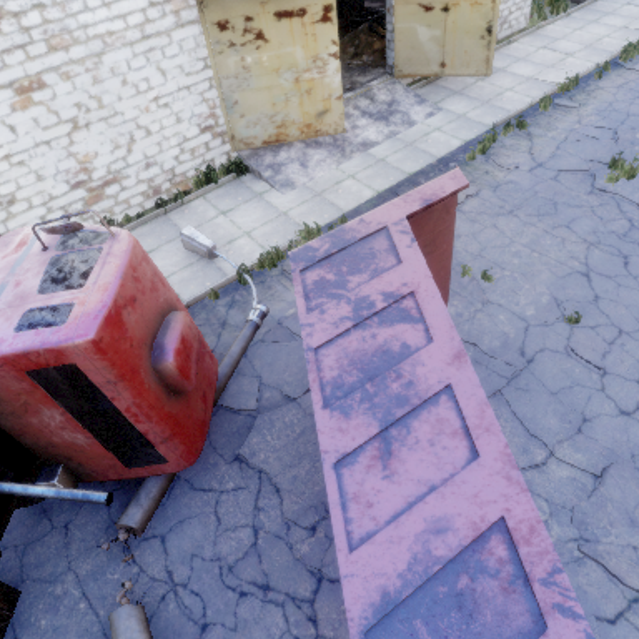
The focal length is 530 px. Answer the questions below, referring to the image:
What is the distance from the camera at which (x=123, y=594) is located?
688 cm

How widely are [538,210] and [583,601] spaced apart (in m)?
7.21

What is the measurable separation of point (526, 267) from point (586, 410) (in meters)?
3.01

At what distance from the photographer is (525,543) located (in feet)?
12.8

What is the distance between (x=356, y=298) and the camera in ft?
18.1

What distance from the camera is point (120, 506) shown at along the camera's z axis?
7.74 metres

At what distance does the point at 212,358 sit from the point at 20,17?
22.3ft

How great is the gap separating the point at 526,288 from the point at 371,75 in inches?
356

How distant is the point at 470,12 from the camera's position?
13092 millimetres

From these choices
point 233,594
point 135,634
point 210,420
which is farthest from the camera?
point 210,420

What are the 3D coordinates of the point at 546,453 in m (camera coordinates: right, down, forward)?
(3.09, 1.76, 7.57)

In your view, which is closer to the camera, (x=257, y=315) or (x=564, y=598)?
(x=564, y=598)

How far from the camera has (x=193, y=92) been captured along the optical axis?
37.2 feet

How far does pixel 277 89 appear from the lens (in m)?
11.9

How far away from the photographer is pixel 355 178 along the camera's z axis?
40.5 ft

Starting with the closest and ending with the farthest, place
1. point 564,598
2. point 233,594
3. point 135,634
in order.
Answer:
point 564,598 < point 135,634 < point 233,594

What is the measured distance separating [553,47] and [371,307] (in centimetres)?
1527

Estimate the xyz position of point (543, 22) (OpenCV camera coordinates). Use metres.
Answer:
(7.73, -10.28, 17.15)

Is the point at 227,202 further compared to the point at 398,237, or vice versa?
the point at 227,202

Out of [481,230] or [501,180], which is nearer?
[481,230]

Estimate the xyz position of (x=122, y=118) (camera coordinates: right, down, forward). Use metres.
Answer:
(-4.15, -4.26, 10.73)

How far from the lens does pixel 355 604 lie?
376 cm

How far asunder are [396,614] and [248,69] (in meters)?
11.0
